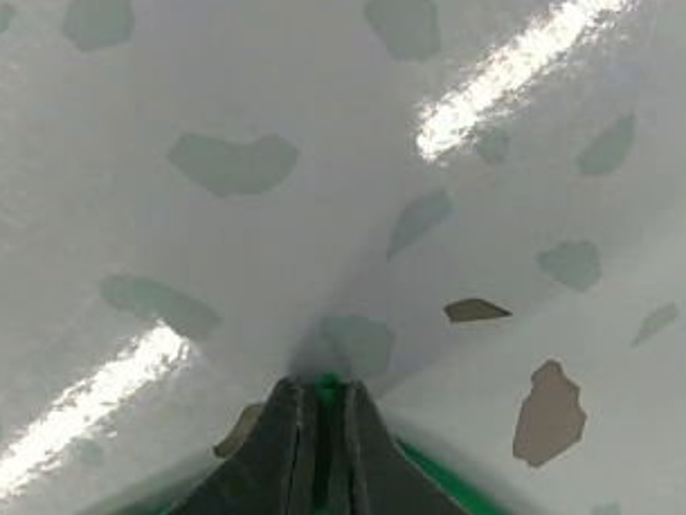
- How far off is the spot at (214, 297) from whoever took this picture in cm? Leave out the unit.
= 14.1
- depth from camera for the spot at (118, 360)
(Unit: cm) Leave out the unit.
= 14.5
- Need depth of the spot at (421, 356) from the camera. (Unit: cm) Leave out the unit.
= 14.9
- Please tell me the depth of the spot at (32, 154) as seen from the camera. (Unit: cm) Leave out the unit.
= 12.9
- Checking: how far is the spot at (338, 43) from my camera right now in cm? Leave out the unit.
= 12.4
- Quick check: how far is the spot at (421, 356) from the spot at (158, 340) in cm? Leave out the unit.
= 4.4
- the depth at the spot at (158, 340) in cm? Leave out the unit.
= 14.4
